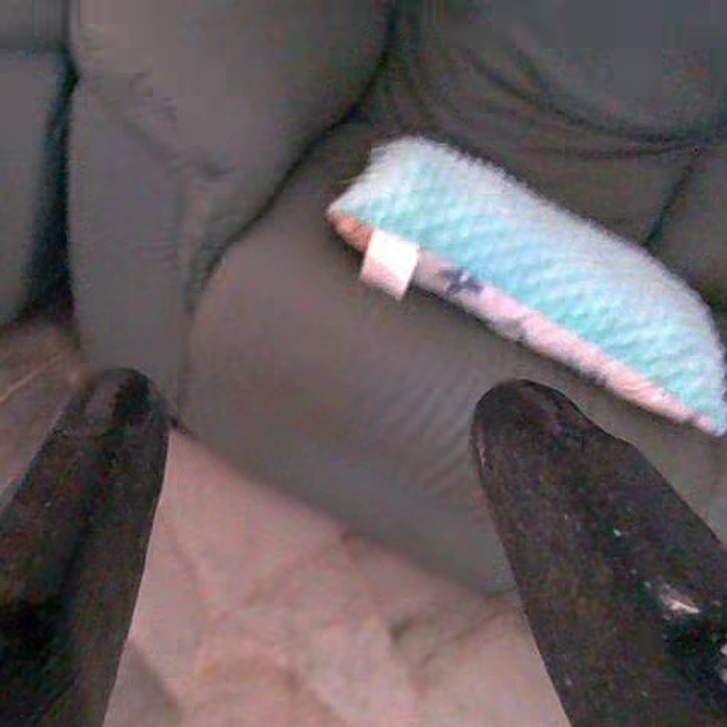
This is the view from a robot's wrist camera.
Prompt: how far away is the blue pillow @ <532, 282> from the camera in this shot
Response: Roughly 55.3 centimetres.

